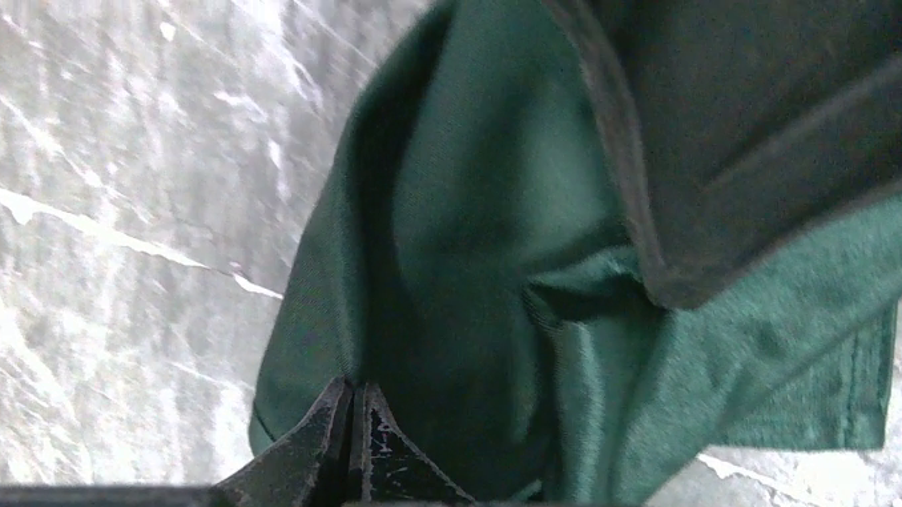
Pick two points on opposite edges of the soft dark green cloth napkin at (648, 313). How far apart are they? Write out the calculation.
Physical size ~ 13.9 cm
Edges: (321, 199), (886, 396)
Size in the image = sqrt((886 - 321)**2 + (396 - 199)**2) = 598 px
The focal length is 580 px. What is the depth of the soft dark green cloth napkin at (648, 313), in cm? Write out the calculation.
Distance = focal length * physical size / size in the image = 580 * 13.9 / 598 = 13.5 cm
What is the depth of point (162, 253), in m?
0.193
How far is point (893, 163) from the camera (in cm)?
8.6
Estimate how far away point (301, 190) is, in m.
0.171
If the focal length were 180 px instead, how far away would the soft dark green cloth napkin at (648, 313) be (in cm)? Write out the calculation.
Distance = focal length * physical size / size in the image = 180 * 13.9 / 598 = 4.2 cm
